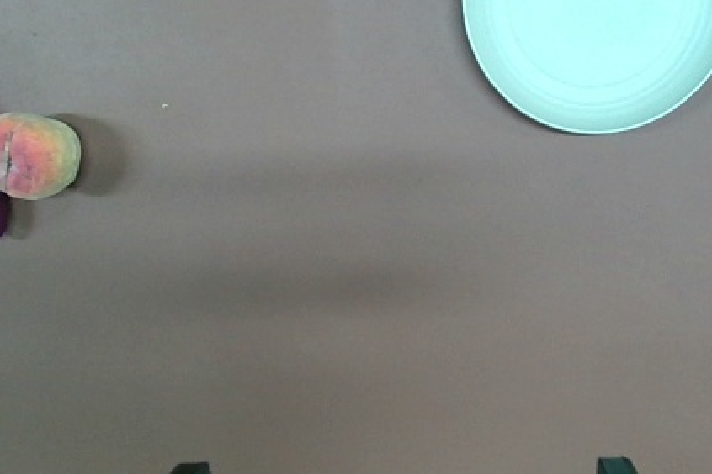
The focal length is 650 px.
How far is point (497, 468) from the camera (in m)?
0.662
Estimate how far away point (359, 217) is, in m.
0.603
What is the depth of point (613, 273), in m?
0.606
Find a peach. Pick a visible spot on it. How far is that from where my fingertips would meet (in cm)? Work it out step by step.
Where the fingertips would meet: pixel (405, 471), depth ≈ 16.4 cm
Peach: pixel (27, 155), depth ≈ 53.6 cm
Ahead = object depth − fingertip depth = 53.6 − 16.4 = 37.2 cm
Right of the fingertips ≈ -33.8 cm
Down from the fingertips ≈ -12.6 cm
Distance = √(ahead² + right² + down²) = √(37.2² + (-33.8)² + (-12.6)²) = 51.8 cm
